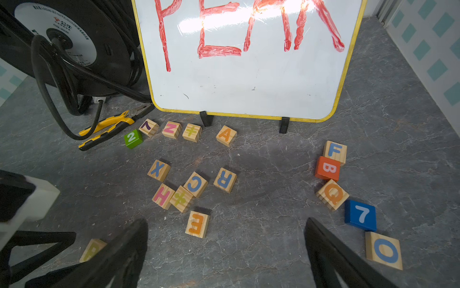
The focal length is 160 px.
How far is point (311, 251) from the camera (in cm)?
8.6
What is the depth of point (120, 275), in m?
0.07
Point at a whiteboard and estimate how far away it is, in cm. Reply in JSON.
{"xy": [273, 79], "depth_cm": 27.9}
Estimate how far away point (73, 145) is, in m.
0.38
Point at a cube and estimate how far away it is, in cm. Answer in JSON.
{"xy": [360, 212], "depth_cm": 21.9}
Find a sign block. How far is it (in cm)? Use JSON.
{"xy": [198, 219], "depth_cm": 24.7}
